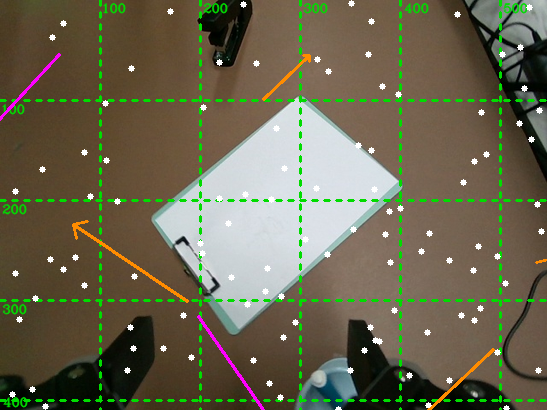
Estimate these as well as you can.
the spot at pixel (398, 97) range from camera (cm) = 50.4
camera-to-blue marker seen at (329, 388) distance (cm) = 32.3
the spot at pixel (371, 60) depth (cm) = 53.5
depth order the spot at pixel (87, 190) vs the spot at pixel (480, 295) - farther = spot at pixel (87, 190)
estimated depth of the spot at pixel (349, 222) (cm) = 45.3
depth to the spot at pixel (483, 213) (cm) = 42.7
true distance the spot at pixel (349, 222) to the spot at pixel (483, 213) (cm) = 17.1
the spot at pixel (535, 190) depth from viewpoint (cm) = 42.4
